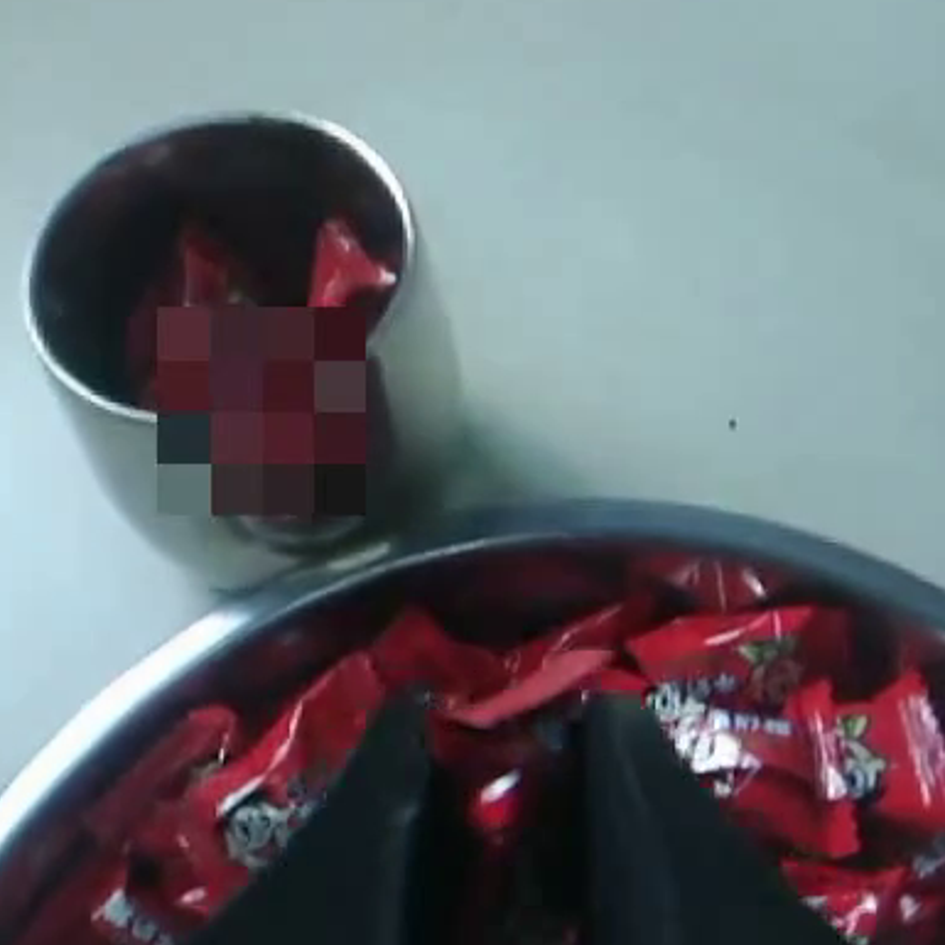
Q1. Quick check: is the cup @ (258, 180) less than 4 cm wide?
[A] No
[B] Yes
A1. [A] No

Q2. To be centred horizontally in the shot, must the cup @ (258, 180) move to the right or to the left?
[A] left
[B] right
A2. [B] right

